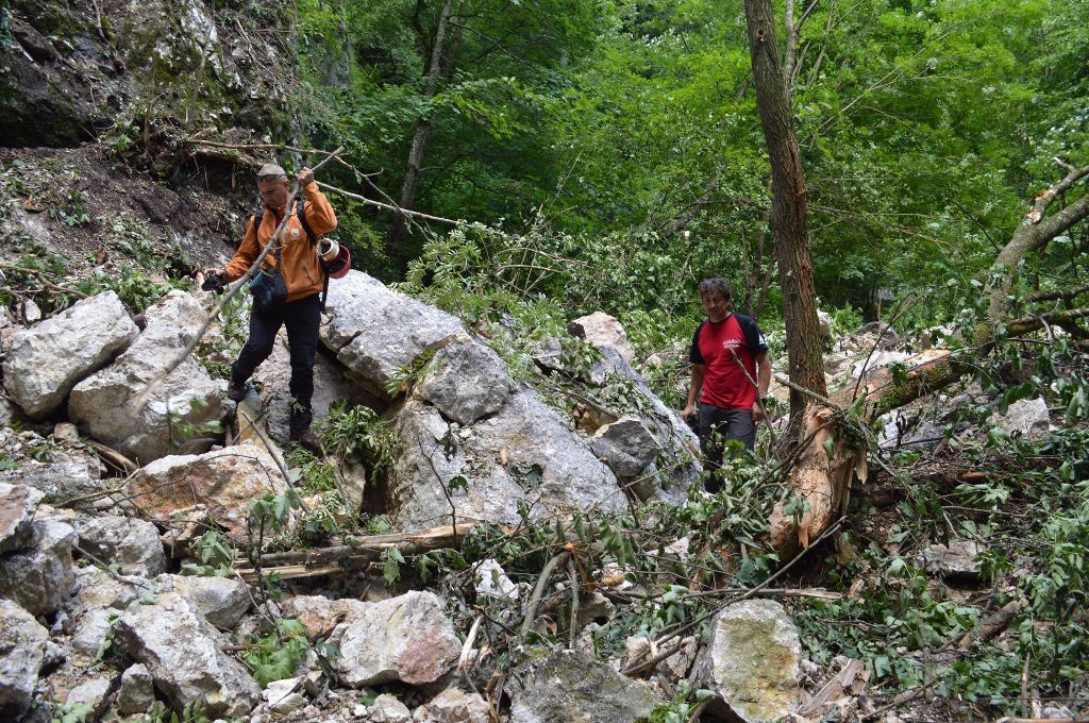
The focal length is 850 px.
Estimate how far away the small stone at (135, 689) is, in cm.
339.3
